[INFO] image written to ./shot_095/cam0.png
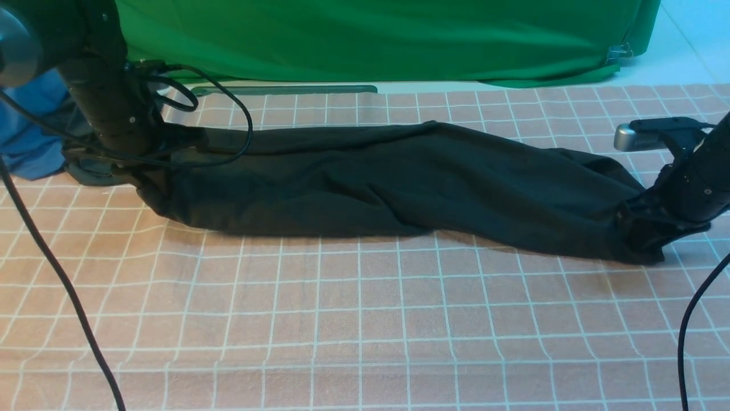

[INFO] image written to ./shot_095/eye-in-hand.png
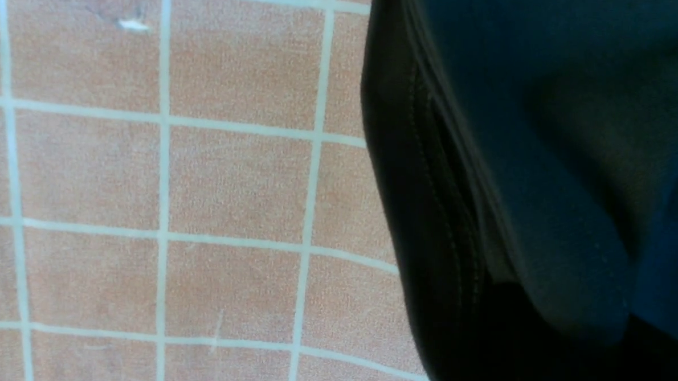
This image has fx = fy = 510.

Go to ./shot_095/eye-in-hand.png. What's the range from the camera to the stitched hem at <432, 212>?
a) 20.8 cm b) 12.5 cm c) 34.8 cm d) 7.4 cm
b
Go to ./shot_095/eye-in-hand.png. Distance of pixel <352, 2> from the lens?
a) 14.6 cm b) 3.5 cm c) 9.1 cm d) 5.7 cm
a
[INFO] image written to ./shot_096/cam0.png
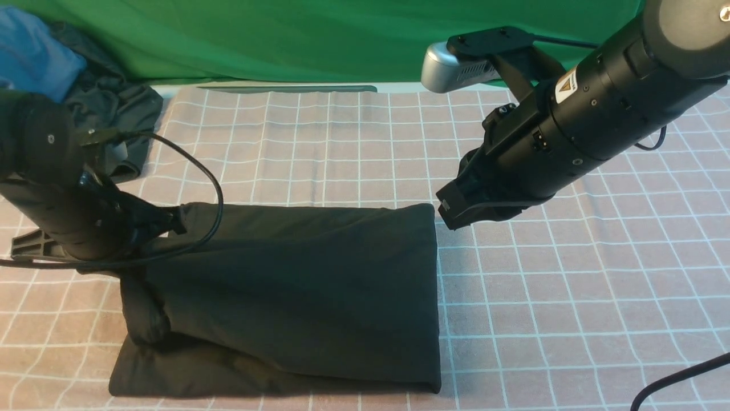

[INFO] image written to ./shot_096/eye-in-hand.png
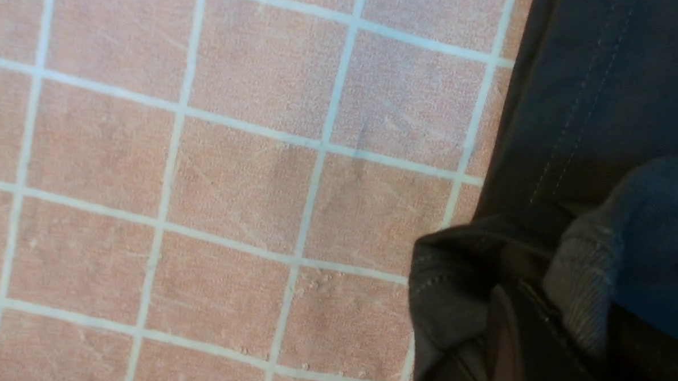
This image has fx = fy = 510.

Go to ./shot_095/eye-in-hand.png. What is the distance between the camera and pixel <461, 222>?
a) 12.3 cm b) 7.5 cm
a
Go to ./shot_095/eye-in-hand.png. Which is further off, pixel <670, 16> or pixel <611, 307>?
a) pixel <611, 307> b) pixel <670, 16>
b
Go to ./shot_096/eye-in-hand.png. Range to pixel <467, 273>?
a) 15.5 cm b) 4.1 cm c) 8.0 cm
a
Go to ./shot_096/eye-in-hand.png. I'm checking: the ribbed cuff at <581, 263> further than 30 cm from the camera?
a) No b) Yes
a
